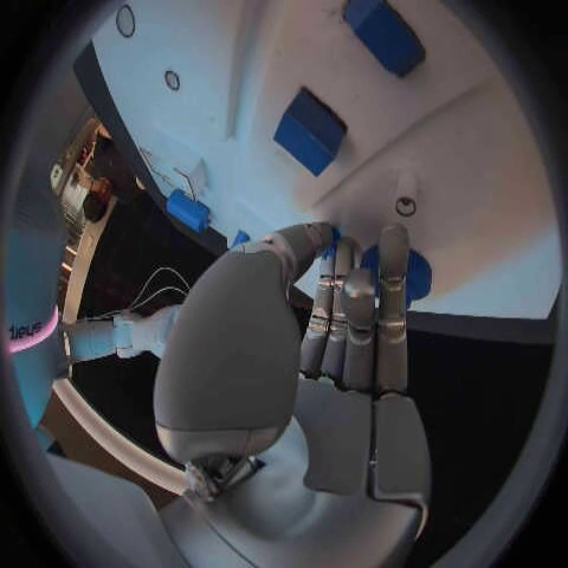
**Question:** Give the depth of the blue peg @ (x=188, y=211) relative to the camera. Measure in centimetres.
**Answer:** ~18.8 centimetres.

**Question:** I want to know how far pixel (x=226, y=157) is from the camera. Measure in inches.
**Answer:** ~4.0 inches.

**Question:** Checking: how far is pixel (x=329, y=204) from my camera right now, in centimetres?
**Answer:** ~9.9 centimetres.

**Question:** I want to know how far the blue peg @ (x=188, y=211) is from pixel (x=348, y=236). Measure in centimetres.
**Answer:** ~20.1 centimetres.

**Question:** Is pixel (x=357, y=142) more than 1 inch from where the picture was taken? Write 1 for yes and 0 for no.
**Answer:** 1

